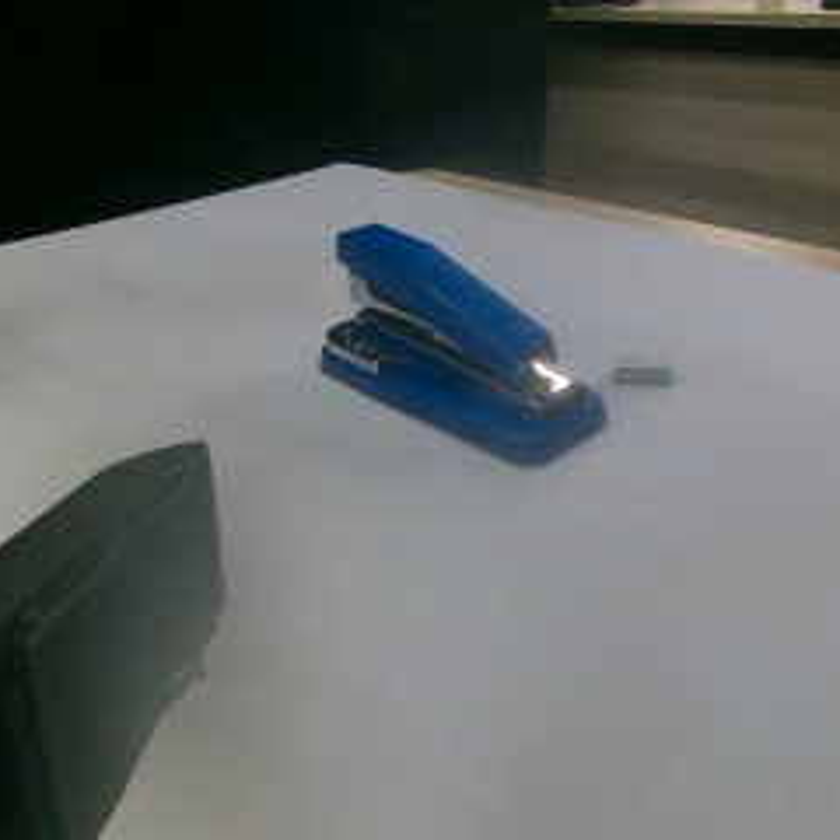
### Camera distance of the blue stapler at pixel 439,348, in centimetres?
30.7

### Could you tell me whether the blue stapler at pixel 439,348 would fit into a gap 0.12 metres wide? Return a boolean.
True

